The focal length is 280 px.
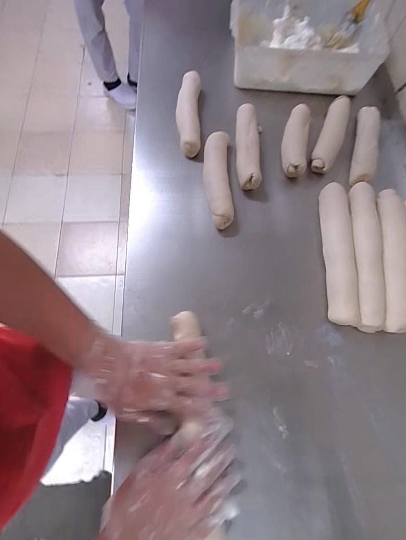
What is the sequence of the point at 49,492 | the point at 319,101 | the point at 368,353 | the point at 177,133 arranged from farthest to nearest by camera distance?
the point at 49,492 > the point at 319,101 > the point at 177,133 > the point at 368,353

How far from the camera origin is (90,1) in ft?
4.803

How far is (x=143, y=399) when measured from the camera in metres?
0.382

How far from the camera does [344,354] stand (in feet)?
1.618

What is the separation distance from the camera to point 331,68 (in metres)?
0.650

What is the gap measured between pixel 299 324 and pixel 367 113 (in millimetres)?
544

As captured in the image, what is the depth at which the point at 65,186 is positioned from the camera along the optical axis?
1.655 m

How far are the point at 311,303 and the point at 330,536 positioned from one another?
0.345m

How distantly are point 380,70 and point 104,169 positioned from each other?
1.359 m

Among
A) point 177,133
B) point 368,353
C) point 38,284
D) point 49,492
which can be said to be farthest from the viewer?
point 49,492

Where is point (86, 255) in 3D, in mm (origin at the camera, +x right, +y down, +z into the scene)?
(-596, -72, 1434)

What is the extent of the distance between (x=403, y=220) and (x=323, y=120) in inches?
11.74

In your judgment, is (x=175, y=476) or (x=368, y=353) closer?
(x=175, y=476)

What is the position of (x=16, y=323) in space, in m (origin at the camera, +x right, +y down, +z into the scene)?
(-0.233, 0.067, 0.349)

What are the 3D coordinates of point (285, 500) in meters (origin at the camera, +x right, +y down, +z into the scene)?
(0.125, 0.347, 0.422)

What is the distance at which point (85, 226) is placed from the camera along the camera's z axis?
151.5 centimetres

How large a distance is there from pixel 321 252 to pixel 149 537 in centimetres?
49.6

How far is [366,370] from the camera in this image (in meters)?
0.486

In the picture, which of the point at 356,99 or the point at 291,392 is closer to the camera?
the point at 291,392

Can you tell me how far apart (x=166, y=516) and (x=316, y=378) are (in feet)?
0.979

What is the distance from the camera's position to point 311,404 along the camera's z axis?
0.463 metres

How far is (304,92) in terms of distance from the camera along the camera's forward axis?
2.288 ft

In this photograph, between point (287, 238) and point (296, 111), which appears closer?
point (287, 238)
